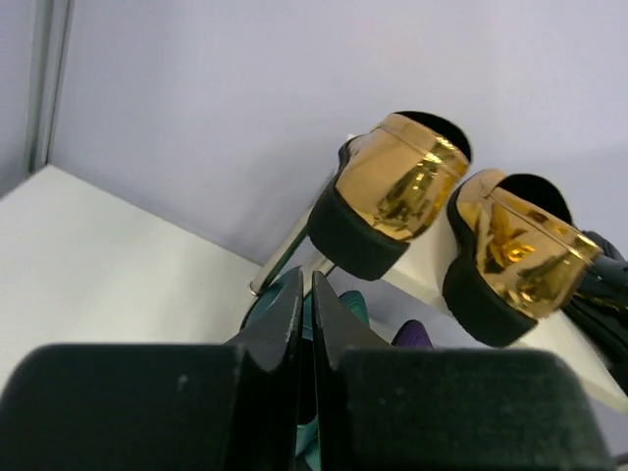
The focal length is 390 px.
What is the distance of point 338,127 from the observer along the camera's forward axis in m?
0.565

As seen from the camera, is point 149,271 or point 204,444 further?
point 149,271

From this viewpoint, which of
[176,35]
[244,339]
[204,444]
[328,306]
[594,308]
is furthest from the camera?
[176,35]

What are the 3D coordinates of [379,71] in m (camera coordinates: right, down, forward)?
(0.086, -0.224, 0.515)

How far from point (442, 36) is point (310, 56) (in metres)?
0.169

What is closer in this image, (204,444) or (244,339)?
(204,444)

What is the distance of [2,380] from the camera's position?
411mm

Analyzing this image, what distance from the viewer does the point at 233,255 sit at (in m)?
0.714

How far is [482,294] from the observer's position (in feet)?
0.910

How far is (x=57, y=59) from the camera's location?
21.03 inches

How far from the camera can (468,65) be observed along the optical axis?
497 mm

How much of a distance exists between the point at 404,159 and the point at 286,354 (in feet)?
0.552

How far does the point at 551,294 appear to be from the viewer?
26.2 centimetres

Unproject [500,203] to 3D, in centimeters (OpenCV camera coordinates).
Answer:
(14.5, -2.6, 29.8)

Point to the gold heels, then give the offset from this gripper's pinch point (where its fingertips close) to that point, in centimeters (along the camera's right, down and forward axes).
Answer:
[402, 191], offset (5.4, -4.5, 7.4)

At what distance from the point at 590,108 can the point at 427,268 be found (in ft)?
1.307

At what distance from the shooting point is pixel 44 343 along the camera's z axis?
17.98 inches

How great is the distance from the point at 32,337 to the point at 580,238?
56.5cm
